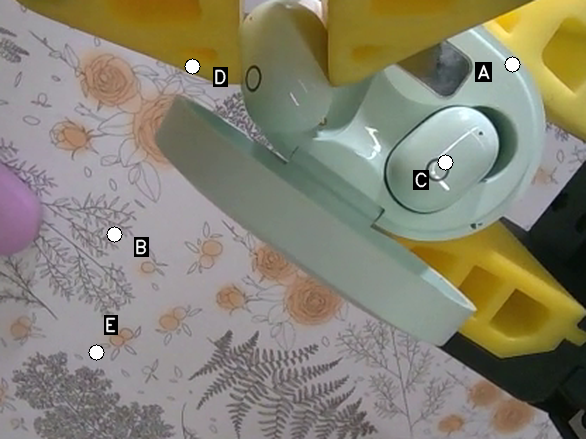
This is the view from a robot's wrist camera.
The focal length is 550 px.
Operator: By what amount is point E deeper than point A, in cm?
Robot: 26.5
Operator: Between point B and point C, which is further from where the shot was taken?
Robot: point B
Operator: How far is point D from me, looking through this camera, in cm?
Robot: 8.5
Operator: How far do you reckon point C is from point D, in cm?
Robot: 4.8
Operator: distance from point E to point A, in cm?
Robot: 33.7
